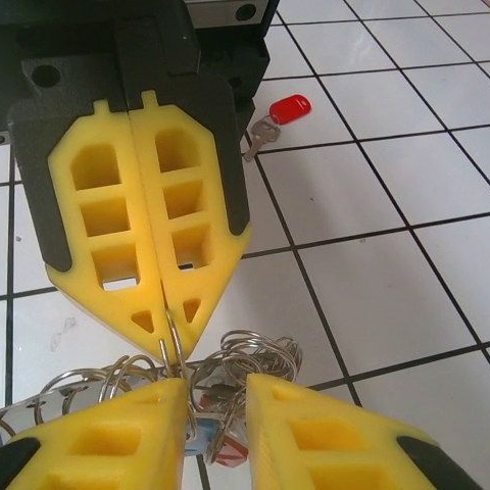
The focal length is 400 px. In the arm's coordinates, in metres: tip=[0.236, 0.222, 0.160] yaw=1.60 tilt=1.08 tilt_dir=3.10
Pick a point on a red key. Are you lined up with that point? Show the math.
Red key: at (291, 107)
Going straight down, the gripper lands at: (183, 473)
Error right in the image ≈ 0.094 m
Error up in the image ≈ 0.300 m
Image right, in the arm's axes = (cos(yaw), sin(yaw)) = (cos(1.60), sin(1.60)) = (-0.029, 1.000)
Image up, in the arm's axes = (-sin(yaw), cos(yaw)) = (-1.000, -0.029)
Move = error right * image right + error up * image up = 0.094 * (-0.029, 1.000) + 0.300 * (-1.000, -0.029) = (-0.303, 0.085) m
New position = tip + move = (0.236, 0.222) + (-0.303, 0.085) = (-0.067, 0.307) m
Distance to move = sqrt((-0.303)^2 + 0.085^2) = 0.315 m
Lined up (within 0.02 m)? 0.315 >= 0.02, so no
